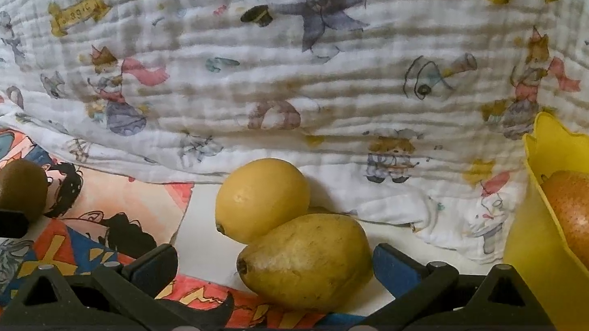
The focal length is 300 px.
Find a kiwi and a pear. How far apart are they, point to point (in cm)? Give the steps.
Kiwi: at (20, 185), depth ≈ 18.8 cm
Pear: at (313, 262), depth ≈ 13.9 cm
Offset across the image ≈ 23.4 cm
Depth offset = 18.8 - 13.9 = 4.9 cm
Straight-line distance = sqrt(offset across the image^2 + depth offset^2) = sqrt(23.4^2 + 4.9^2) = 23.9 cm
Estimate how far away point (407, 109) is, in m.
0.177
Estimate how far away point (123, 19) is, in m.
0.175
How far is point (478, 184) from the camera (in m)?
0.205
